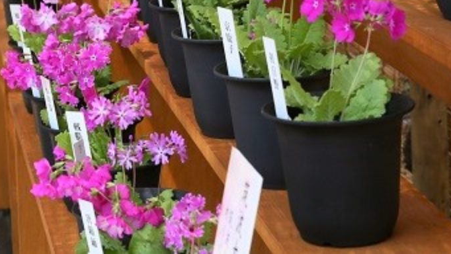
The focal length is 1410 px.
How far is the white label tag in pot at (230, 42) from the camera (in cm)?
211.1
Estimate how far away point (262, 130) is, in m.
2.078
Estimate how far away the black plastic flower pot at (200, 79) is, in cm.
237.1
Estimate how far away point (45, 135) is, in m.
2.861
